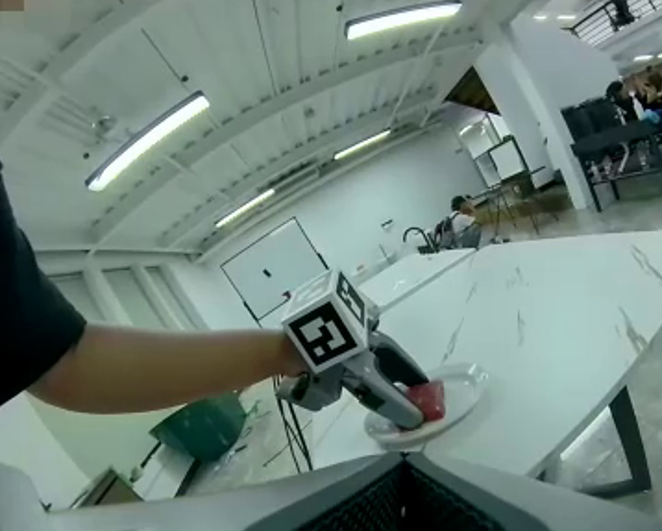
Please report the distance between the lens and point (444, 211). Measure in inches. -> 195.2 inches.
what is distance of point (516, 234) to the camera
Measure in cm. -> I'd say 341.7 centimeters.
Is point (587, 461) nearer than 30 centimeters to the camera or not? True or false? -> false
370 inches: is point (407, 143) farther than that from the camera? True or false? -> false
